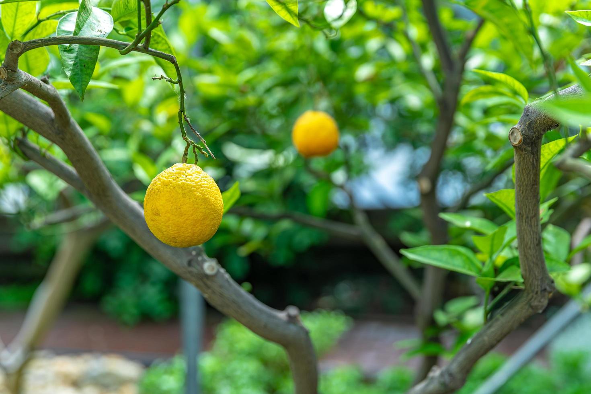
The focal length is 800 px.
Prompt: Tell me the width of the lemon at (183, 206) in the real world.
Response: 3 in

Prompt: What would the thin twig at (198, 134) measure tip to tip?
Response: 2 in

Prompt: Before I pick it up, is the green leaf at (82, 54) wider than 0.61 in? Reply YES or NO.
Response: YES

